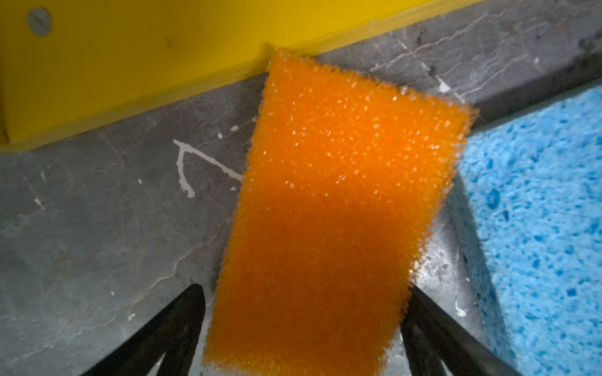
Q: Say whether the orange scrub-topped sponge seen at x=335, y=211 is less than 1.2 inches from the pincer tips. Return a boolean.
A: false
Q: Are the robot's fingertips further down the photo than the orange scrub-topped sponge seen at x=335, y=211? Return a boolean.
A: true
